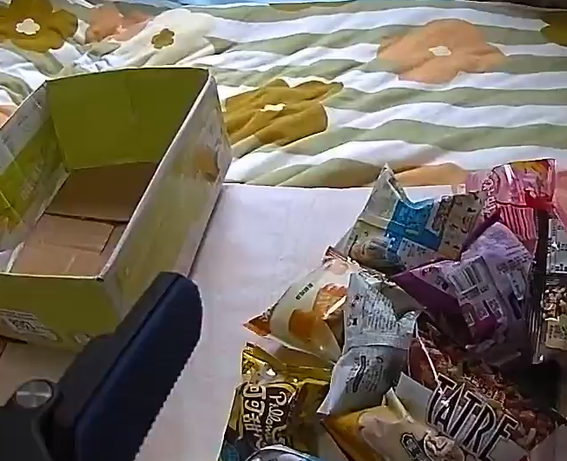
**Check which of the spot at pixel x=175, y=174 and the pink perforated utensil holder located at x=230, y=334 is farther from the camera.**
Not in view.

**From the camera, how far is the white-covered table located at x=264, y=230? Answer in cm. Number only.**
54.9

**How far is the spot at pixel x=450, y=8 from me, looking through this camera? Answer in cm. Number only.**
120.2

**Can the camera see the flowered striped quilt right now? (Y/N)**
Y.

